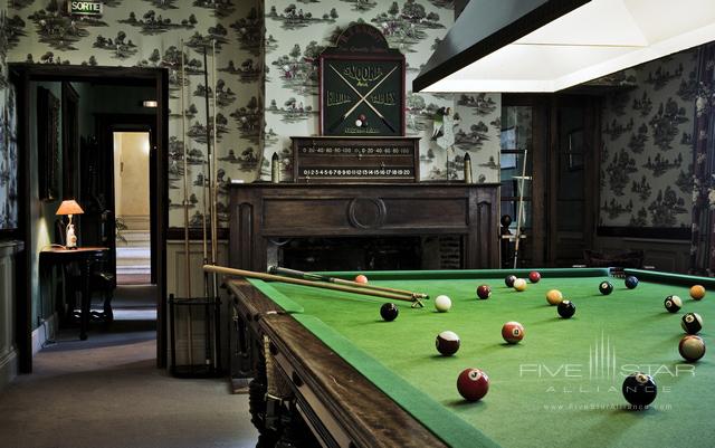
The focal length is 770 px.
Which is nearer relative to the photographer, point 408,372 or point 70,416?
point 408,372

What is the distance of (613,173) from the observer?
7242 millimetres

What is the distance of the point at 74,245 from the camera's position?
7.07m

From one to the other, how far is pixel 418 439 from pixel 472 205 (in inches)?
184

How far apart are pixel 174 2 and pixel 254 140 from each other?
1.20 m

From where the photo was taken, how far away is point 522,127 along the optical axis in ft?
23.3

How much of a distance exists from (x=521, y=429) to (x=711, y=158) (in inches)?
209

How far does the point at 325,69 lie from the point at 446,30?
1005mm

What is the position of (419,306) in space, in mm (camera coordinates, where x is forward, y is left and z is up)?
(2711, -218, -291)

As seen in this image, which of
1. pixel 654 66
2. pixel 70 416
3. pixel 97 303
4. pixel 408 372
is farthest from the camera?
pixel 97 303

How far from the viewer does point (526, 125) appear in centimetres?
712

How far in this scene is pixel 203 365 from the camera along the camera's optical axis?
580cm

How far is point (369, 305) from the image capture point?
2730 mm

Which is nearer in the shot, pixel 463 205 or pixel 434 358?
pixel 434 358

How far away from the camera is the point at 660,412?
1234 mm

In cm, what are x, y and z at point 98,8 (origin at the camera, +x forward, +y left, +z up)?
(573, 192, 160)

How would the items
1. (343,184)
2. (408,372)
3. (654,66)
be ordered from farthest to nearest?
(654,66)
(343,184)
(408,372)

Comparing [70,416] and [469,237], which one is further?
[469,237]

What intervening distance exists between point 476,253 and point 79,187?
5816 millimetres

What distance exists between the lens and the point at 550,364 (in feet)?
5.45

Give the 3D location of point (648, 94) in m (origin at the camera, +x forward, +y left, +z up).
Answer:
(6.87, -2.59, 1.16)

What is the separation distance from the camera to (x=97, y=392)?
509 centimetres

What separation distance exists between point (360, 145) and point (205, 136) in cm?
121
